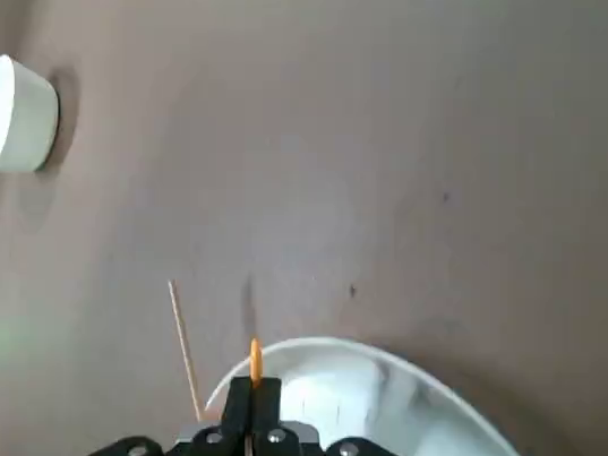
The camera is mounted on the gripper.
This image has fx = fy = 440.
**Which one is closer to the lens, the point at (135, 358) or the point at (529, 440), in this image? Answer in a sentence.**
The point at (529, 440) is closer.

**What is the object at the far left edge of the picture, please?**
It is a white cup-like container, partly cut off by the edge of the picture.

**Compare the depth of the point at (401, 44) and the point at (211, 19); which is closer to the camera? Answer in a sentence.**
Pretty sure it's the point at (401, 44).

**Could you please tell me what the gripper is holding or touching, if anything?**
A slim orange object

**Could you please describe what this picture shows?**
A dark gripper at the bottom edge is over a white round dish on a plain greyish-brown surface, with a thin stick nearby and a white cup-like container at the left.

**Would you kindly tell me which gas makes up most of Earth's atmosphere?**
Nitrogen makes up most of Earth's atmosphere.

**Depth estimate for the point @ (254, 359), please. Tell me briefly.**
Depth: 15.1cm.

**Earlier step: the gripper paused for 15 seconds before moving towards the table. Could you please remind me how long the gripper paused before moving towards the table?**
It paused for 15 seconds.

